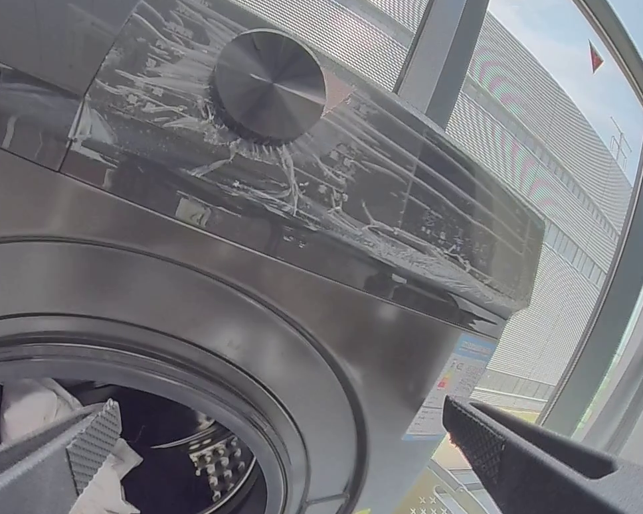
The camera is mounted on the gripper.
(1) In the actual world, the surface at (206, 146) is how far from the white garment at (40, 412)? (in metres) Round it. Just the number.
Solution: 0.47
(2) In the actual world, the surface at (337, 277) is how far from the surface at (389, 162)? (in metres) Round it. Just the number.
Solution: 0.08
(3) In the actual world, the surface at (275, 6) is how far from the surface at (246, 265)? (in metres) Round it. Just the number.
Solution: 0.71
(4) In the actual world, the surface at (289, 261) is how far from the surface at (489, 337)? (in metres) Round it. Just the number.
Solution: 0.22
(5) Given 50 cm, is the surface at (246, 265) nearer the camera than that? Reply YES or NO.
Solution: YES
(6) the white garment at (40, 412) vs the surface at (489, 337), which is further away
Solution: white garment at (40, 412)
